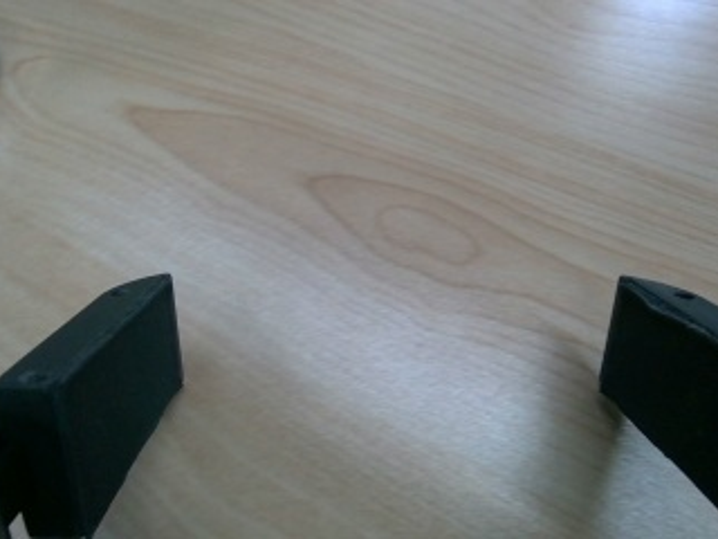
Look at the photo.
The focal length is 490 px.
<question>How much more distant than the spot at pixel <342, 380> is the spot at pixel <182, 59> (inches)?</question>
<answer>1.7 inches</answer>
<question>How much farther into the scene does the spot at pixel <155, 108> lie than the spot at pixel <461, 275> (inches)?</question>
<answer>0.8 inches</answer>
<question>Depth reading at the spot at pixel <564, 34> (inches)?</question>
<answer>6.0 inches</answer>
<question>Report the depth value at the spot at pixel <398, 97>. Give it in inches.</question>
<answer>5.4 inches</answer>
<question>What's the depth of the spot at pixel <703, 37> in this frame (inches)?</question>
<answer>6.0 inches</answer>
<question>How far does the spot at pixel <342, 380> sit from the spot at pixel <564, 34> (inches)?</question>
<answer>5.1 inches</answer>
